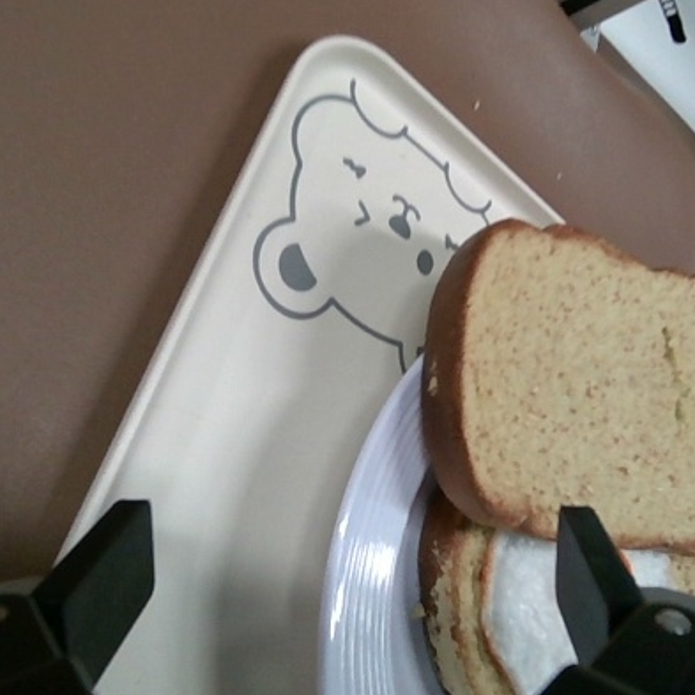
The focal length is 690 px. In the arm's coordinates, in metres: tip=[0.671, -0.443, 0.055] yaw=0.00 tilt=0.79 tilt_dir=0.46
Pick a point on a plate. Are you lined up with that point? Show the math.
Plate: at (372, 642)
Where the gripper would land if it went straight down: (234, 525)
Offset right in the image ≈ 0.032 m
Offset up in the image ≈ -0.034 m
Image right, in the arm's axes = (cos(yaw), sin(yaw)) = (cos(0.00), sin(0.00)) = (1.000, 0.000)
Image up, in the arm's axes = (-sin(yaw), cos(yaw)) = (0.000, 1.000)
Move = offset right * image right + offset up * image up = 0.032 * (1.000, 0.000) + (-0.034) * (0.000, 1.000) = (0.032, -0.034) m
New position = tip + move = (0.671, -0.443) + (0.032, -0.034) = (0.703, -0.477) m
Distance to move = sqrt(0.032^2 + (-0.034)^2) = 0.047 m
Lined up (within 0.02 m)? 0.047 >= 0.02, so no
